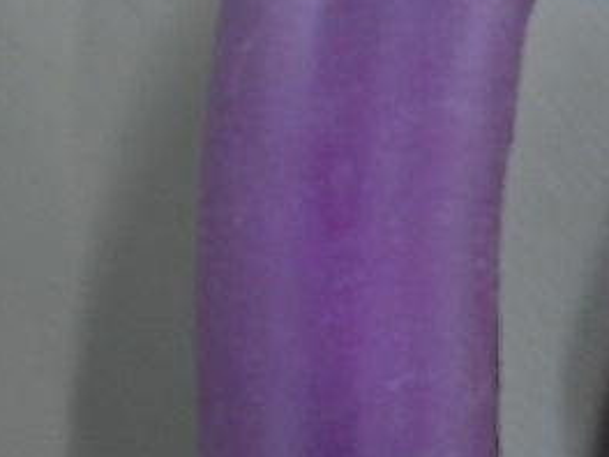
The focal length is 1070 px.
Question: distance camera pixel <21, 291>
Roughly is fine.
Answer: 8 in.

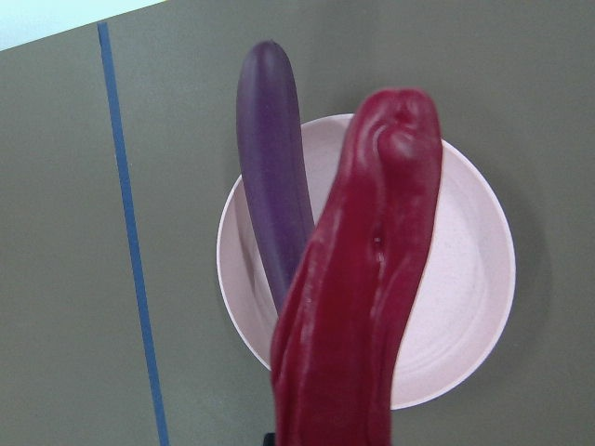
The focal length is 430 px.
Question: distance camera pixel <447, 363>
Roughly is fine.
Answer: 11 in.

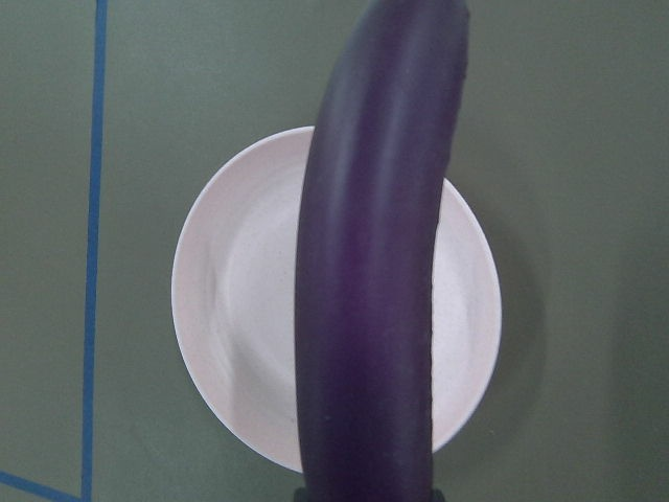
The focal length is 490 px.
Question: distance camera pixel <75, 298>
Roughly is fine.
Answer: 15 in.

